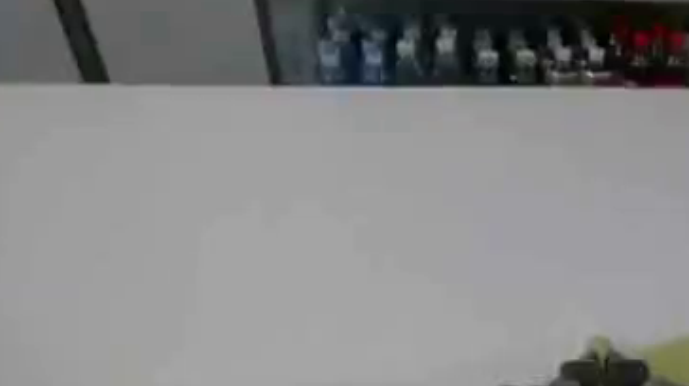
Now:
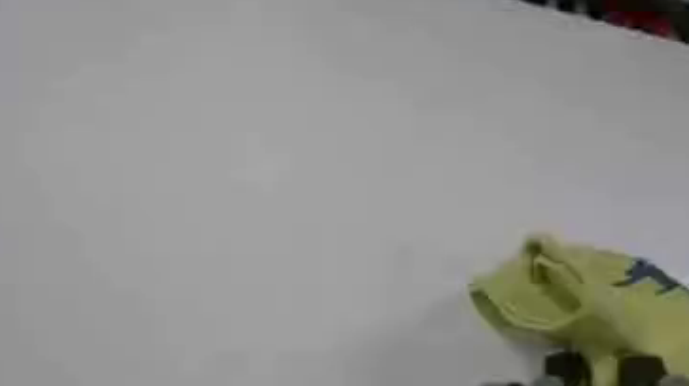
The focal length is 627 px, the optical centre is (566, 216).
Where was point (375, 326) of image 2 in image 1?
out of view
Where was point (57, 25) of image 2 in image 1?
out of view
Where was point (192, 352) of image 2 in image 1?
out of view
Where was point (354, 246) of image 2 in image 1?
out of view
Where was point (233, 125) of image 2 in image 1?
out of view
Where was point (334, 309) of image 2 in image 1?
out of view
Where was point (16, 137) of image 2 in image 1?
out of view
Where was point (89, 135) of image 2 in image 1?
out of view
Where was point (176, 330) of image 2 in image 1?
out of view
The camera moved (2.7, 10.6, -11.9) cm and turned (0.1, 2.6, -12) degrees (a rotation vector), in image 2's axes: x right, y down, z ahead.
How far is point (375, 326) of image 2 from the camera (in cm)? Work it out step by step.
In image 1: out of view, so can't triangulate
Depth by eye ~ 22.9 cm
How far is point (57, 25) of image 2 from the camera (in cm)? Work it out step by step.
In image 1: out of view, so can't triangulate
Depth by eye ~ 35.0 cm
